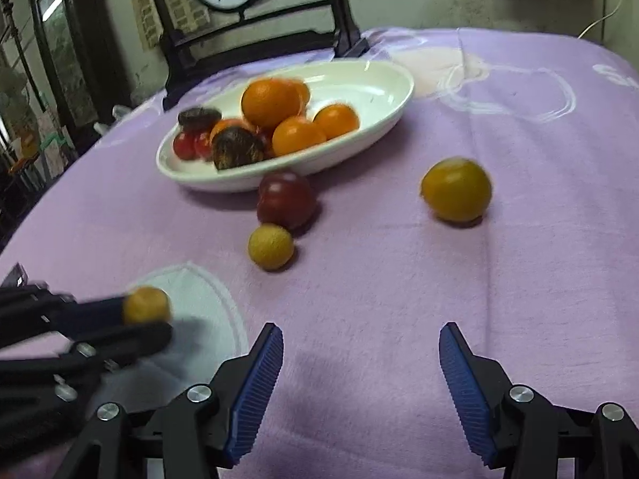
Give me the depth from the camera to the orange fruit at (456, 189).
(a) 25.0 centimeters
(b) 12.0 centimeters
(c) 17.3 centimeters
c
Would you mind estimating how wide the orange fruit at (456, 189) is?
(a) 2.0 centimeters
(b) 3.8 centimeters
b
